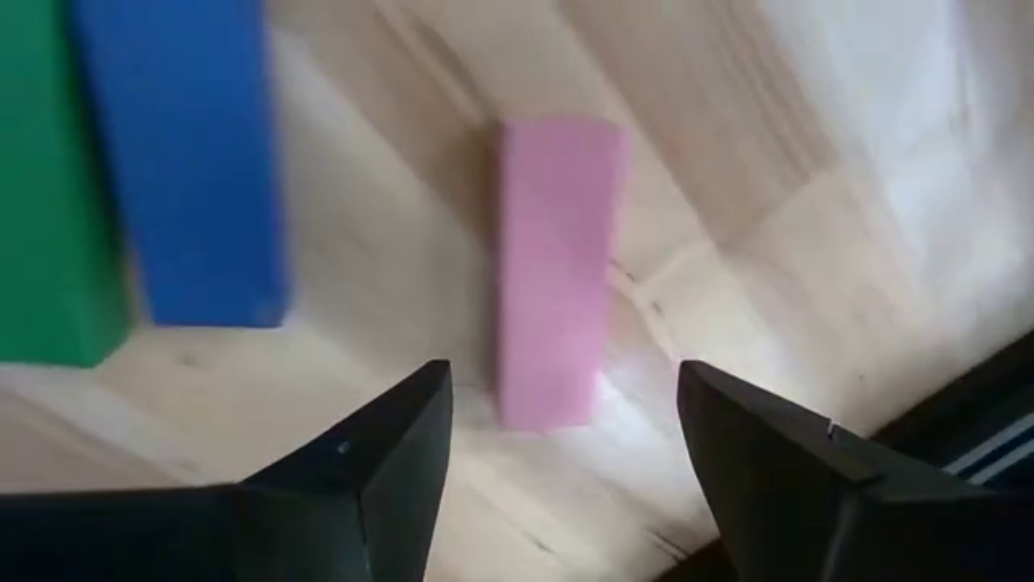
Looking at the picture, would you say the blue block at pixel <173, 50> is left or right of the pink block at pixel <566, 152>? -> left
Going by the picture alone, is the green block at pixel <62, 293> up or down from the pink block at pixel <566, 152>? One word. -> down
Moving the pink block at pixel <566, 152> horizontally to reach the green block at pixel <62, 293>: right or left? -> left
